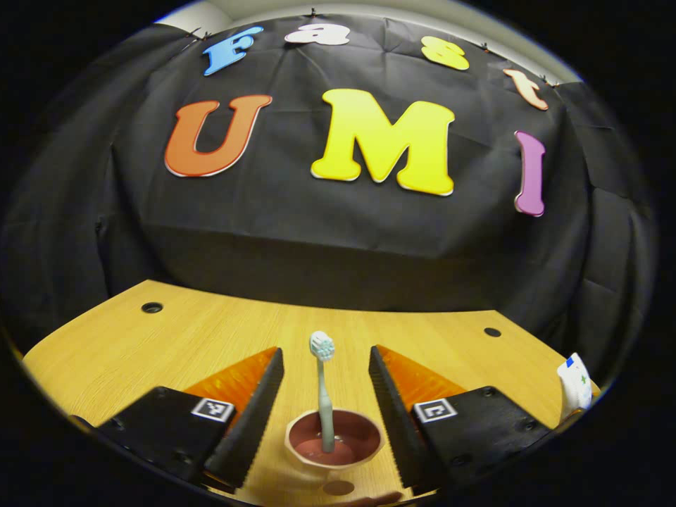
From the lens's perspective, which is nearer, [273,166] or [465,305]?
[273,166]

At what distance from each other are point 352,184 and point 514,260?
545 mm

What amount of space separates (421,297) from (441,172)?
0.360 meters

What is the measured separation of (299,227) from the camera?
478 mm

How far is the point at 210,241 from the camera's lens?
18.16 inches

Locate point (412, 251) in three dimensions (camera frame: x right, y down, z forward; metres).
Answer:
(0.174, -0.005, 0.503)

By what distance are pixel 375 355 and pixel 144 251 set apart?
652mm

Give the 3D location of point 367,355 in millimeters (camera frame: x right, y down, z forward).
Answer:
(54, 203, 355)

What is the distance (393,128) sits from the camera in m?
0.465

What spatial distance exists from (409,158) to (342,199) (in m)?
0.203

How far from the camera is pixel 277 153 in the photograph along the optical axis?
0.461 m

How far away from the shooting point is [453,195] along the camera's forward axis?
487mm

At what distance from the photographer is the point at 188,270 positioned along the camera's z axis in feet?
1.557

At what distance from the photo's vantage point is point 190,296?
17.92 inches

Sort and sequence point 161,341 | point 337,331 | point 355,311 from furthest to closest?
1. point 355,311
2. point 337,331
3. point 161,341

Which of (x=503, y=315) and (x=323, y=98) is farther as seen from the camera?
(x=503, y=315)

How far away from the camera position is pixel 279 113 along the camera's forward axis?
1.474 feet

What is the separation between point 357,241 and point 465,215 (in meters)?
0.289

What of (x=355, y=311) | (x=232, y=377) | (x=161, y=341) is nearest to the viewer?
(x=232, y=377)

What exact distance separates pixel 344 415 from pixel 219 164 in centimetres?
57.7

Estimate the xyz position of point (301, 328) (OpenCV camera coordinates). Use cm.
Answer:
(-7.2, 17.0, 42.2)

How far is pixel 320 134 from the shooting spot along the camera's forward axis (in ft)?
1.527

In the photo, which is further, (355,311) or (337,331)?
(355,311)
